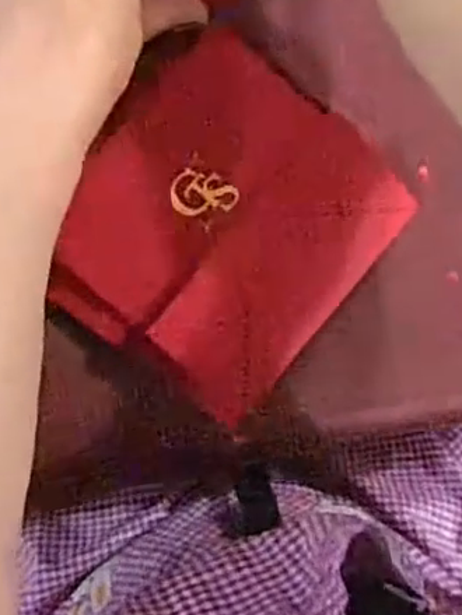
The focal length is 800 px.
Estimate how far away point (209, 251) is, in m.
0.40
